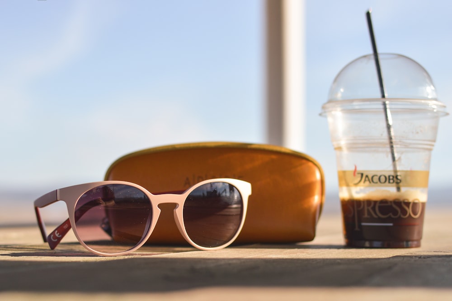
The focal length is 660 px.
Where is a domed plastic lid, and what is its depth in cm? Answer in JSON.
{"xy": [394, 82], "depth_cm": 49.7}
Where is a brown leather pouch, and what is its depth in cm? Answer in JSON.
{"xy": [251, 164], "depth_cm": 51.3}
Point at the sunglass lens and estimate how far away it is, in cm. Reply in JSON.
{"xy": [113, 217], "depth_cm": 46.8}
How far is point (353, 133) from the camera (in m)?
0.499
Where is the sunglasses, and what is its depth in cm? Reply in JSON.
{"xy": [141, 212], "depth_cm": 45.5}
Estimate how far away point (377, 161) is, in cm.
48.7
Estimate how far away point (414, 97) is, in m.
0.496
